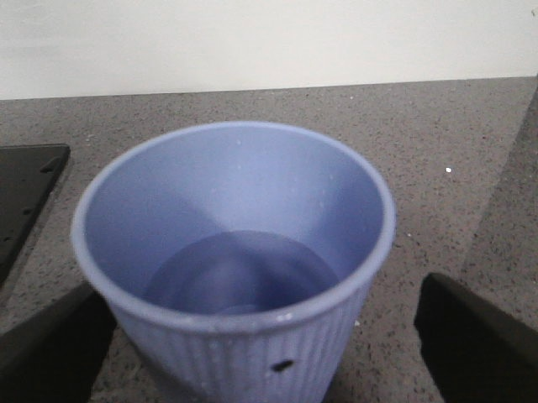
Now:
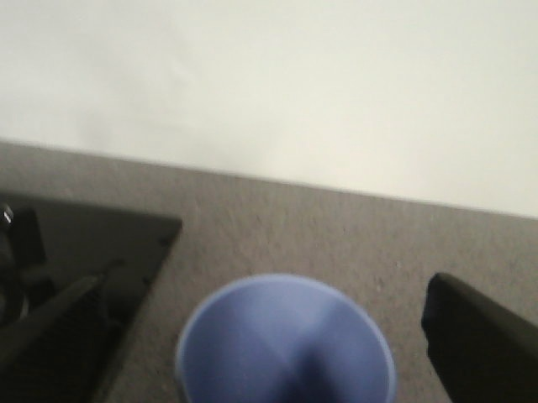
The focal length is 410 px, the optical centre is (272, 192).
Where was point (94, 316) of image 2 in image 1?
on the gripper
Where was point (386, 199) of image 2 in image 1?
[303, 88]
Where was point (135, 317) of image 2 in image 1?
[20, 254]
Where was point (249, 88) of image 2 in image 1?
out of view
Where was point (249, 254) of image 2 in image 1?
hidden
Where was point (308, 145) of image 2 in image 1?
[206, 42]
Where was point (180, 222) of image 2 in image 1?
[66, 148]
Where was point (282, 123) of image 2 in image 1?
[169, 19]
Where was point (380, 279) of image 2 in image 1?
hidden
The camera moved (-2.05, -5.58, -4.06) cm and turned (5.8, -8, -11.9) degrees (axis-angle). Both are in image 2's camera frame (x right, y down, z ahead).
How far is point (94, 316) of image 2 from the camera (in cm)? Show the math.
Same point in image 1: it moves with the camera, so can't triangulate
Estimated depth ≈ 9.2 cm
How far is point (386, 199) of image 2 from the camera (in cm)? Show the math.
Same point in image 1: (303, 88)
Lens distortion: small
With the camera's turn undone = (303, 88) rotated by (-5.8, 8, 11.9) degrees = (377, 144)
Disparity in y = 144 − 199 = -55 px
Pixels from centre = 144 − 192 = -48 px
Depth = (focal length × move down − pixels from centre × move ahead) / disparity = (410 × (-5.58) − (-48) × (-4.06)) / (-55) = (-2287.8 − 194.88) / (-55) = -2482.68 / (-55) = 45.1 cm
